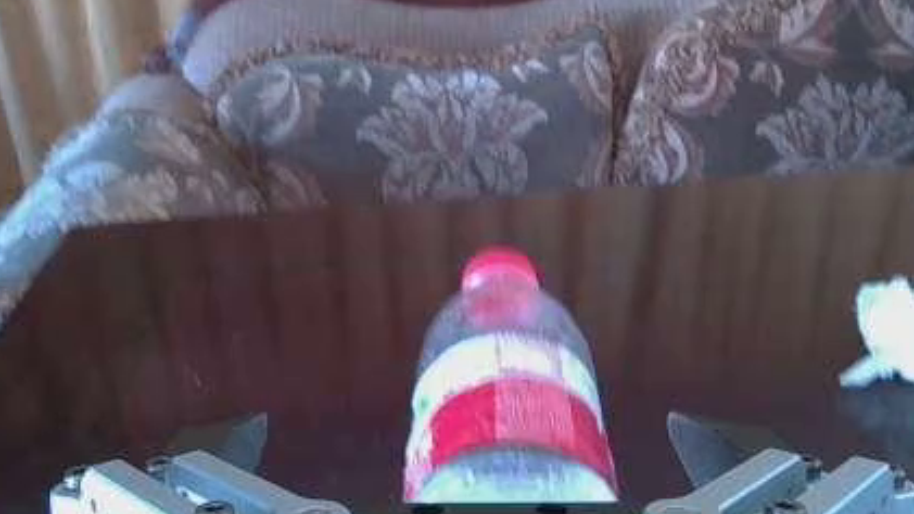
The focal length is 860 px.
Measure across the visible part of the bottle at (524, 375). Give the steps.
Physical size ≈ 5.8 cm
Edge pixels: (417, 375), (593, 375)
Apparent size = 593 - 417 = 176 px
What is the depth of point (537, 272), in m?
0.43
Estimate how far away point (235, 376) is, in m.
0.37
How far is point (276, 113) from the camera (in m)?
1.38
